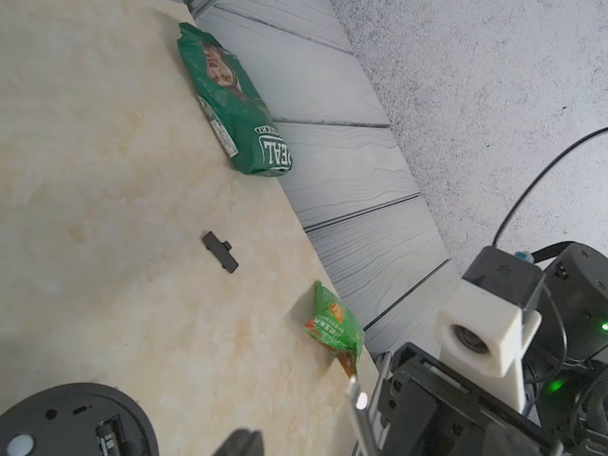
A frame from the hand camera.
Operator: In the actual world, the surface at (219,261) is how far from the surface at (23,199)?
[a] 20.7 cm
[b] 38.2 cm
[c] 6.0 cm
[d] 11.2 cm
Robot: [a]
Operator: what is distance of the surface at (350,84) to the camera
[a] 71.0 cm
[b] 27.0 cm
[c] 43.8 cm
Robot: [a]
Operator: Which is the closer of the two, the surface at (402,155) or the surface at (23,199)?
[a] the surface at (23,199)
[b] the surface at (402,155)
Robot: [a]
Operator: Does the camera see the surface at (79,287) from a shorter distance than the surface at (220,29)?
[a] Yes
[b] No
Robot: [a]
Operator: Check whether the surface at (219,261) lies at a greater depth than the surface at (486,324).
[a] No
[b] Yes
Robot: [b]
